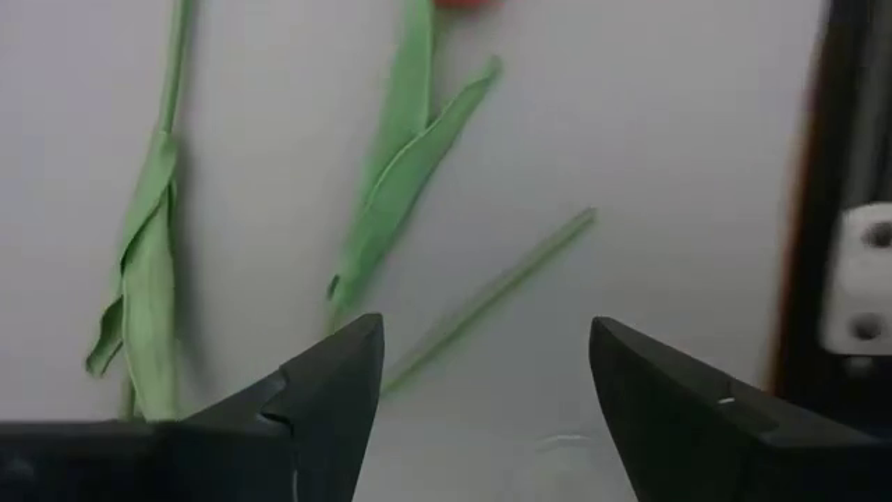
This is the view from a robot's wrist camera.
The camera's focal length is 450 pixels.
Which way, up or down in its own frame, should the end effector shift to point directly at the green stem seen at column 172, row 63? Up.
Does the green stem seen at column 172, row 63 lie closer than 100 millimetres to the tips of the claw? No.
